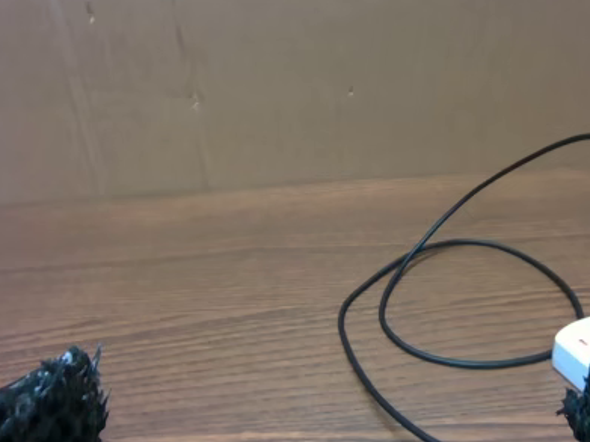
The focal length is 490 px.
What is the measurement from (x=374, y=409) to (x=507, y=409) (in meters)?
0.085

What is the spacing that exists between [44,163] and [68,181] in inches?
1.43

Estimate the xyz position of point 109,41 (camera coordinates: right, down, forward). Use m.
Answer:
(-0.217, -0.213, 0.595)

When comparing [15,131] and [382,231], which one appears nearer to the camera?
[382,231]

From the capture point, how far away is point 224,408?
0.340 metres

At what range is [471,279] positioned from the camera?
16.77 inches

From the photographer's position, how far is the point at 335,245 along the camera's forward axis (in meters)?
0.507

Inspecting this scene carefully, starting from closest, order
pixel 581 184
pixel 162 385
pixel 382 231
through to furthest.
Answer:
1. pixel 162 385
2. pixel 382 231
3. pixel 581 184

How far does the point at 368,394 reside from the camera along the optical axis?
0.332m

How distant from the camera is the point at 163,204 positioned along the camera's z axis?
65.0cm

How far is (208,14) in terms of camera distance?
0.571 meters

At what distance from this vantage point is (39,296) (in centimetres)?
49.0

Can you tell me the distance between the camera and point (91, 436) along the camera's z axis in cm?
9.7

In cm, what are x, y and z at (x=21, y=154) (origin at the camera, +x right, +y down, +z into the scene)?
(-35.1, -8.7, 66.9)

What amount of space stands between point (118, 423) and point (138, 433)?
0.061 ft

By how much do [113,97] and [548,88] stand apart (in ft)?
1.778

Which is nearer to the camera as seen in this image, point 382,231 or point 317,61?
point 382,231

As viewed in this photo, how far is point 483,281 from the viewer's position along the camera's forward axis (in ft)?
1.383

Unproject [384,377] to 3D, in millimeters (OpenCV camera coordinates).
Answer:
(63, 110, 342)

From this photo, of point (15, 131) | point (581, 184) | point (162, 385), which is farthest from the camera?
point (15, 131)

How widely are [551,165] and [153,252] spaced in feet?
1.659

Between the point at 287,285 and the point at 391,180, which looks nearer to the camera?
the point at 287,285

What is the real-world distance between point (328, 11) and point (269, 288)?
32.8 cm
